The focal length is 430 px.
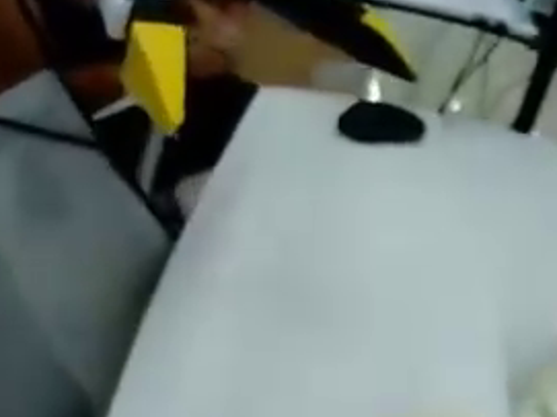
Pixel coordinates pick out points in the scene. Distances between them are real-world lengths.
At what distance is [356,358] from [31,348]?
0.207 metres

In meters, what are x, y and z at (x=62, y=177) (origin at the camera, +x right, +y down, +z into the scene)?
(-0.143, -0.027, 0.266)

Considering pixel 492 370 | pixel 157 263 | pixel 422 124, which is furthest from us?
pixel 422 124

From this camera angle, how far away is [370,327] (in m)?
0.285

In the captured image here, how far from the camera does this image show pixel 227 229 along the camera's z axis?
357 millimetres

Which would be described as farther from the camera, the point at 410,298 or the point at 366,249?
the point at 366,249

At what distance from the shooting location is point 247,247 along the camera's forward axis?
1.121 ft

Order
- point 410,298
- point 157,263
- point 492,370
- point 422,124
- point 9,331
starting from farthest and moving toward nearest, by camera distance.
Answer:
point 422,124 → point 157,263 → point 410,298 → point 492,370 → point 9,331

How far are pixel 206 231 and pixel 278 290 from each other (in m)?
0.086

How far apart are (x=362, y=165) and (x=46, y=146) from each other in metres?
0.293

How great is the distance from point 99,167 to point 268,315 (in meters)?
0.160

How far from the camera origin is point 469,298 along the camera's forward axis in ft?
1.004

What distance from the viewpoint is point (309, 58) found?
1887 mm

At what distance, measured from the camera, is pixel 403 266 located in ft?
1.085

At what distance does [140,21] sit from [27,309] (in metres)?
0.175

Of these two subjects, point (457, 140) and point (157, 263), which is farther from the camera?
point (457, 140)

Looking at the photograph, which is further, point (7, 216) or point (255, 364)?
point (255, 364)

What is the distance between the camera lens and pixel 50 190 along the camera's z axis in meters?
0.256

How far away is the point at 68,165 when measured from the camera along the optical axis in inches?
10.69

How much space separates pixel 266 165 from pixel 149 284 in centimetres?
16.9

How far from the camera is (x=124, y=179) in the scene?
0.315m

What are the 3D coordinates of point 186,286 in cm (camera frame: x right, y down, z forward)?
(-6.8, 5.5, 31.1)

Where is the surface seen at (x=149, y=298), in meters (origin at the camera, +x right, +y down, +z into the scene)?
(-0.100, 0.065, 0.319)
